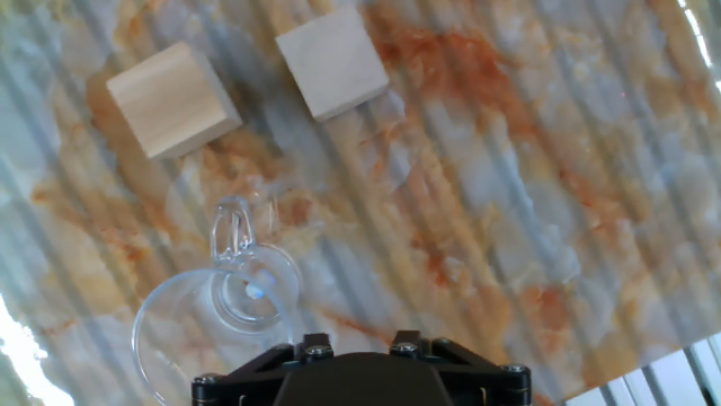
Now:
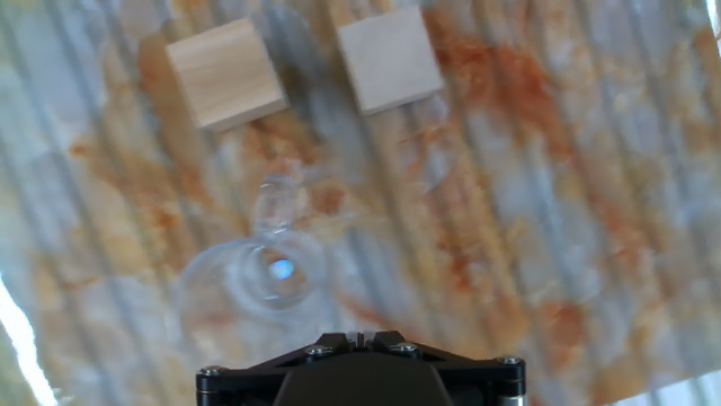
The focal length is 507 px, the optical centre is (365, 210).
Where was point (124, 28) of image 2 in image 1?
[68, 68]
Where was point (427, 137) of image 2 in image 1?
[388, 134]
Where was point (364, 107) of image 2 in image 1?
[313, 114]
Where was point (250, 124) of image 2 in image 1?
[206, 146]
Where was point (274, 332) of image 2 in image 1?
[259, 351]
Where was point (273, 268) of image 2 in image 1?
[248, 288]
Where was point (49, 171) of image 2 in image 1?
[13, 220]
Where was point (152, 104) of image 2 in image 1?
[105, 139]
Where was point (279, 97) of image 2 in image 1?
[228, 116]
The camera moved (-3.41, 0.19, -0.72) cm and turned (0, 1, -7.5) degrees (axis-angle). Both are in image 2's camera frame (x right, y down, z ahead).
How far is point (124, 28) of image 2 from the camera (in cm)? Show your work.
In image 1: (68, 68)
Lens distortion: small
Without the rotation = (68, 68) rotated by (0, -1, 7.5) degrees = (77, 28)
Disparity in x = 77 - 124 = -47 px
Pixels from centre = 77 - 365 = -288 px
Depth = (focal length * move right - pixels from centre * move ahead) / disparity = (507 * (-3.41) - (-288) * (-0.72)) / (-47) = (-1728.87 - 207.36) / (-47) = -1936.23 / (-47) = 41.2 cm
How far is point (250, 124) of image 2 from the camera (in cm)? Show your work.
In image 1: (206, 146)
Lens distortion: small
Without the rotation = (206, 146) rotated by (0, -1, 7.5) degrees = (206, 125)
Disparity in x = 206 - 250 = -44 px
Pixels from centre = 206 - 365 = -159 px
Depth = (focal length * move right - pixels from centre * move ahead) / disparity = (507 * (-3.41) - (-159) * (-0.72)) / (-44) = (-1728.87 - 114.48) / (-44) = -1843.35 / (-44) = 41.9 cm
